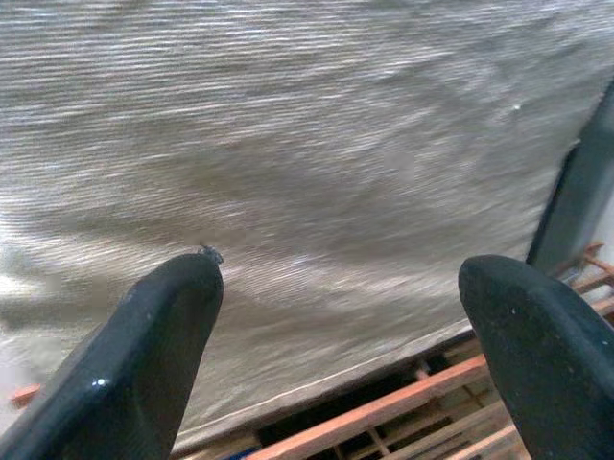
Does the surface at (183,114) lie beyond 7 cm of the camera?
yep
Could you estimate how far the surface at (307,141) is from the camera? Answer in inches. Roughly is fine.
6 in
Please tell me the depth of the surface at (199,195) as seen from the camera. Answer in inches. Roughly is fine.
6 in
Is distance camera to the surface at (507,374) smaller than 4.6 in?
yep
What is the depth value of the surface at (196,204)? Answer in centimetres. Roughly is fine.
14 cm
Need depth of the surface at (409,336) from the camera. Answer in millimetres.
255 mm
